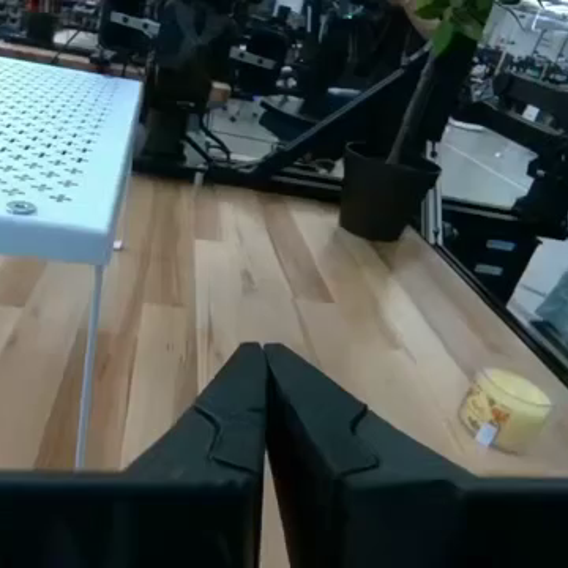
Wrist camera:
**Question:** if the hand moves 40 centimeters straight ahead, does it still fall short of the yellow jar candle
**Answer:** No

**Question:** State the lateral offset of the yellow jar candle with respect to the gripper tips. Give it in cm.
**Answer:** Right 18.1 centimeters

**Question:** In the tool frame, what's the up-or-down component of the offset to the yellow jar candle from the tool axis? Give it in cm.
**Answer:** Down 13.4 centimeters

